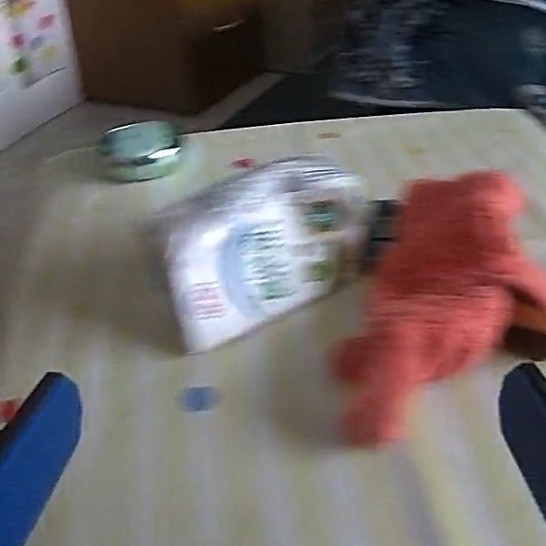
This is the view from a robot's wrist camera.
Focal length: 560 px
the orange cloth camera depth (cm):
26.2
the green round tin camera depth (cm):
41.2
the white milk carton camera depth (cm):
27.5
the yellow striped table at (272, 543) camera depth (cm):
19.2
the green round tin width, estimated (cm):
6.4
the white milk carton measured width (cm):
11.0
